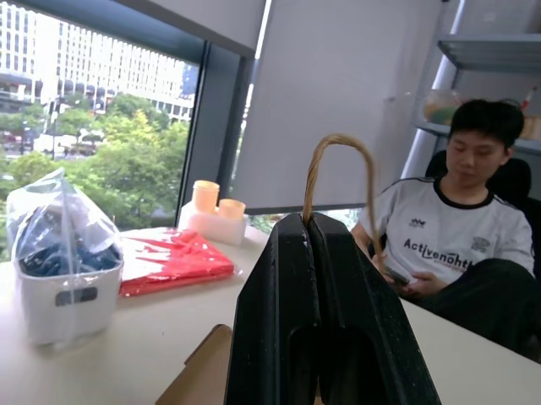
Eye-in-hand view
Q1. delta depth point (x=394, y=207) vs point (x=53, y=268)? Roughly is fine.
A1. Roughly 26 in

Q2. How far away does point (x=461, y=263) sit from the point where this was shot? Roughly is fine.
A2. Roughly 36 in

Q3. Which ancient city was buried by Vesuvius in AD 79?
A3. Pompeii

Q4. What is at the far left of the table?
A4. A white bin with a plastic bag

Q5. Is the person located at (x=464, y=229) or point (x=153, y=258) the nearer one?
A5. Point (x=153, y=258)

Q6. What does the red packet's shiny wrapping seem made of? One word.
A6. Plastic

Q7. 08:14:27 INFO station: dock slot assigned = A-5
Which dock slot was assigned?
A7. The assigned dock slot was A-5.

Q8. Please report the distance between the lens and point (x=415, y=186). Roughly is fine.
A8. Roughly 39 in

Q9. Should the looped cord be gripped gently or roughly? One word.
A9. Gently

